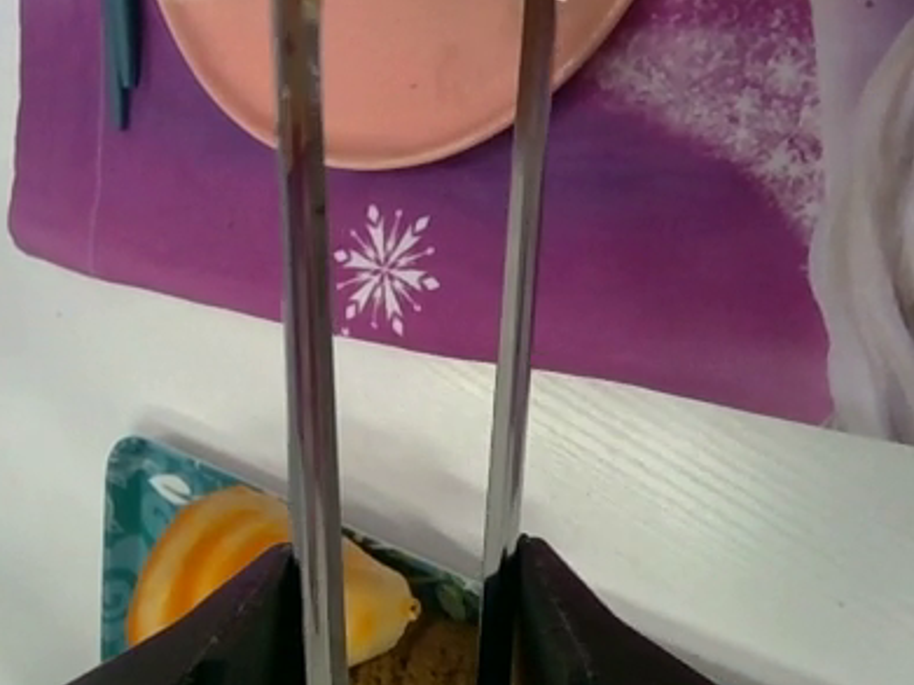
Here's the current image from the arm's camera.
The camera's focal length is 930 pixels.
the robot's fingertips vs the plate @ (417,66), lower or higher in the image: Lower.
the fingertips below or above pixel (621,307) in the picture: Below.
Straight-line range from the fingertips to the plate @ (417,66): 18.1 cm.
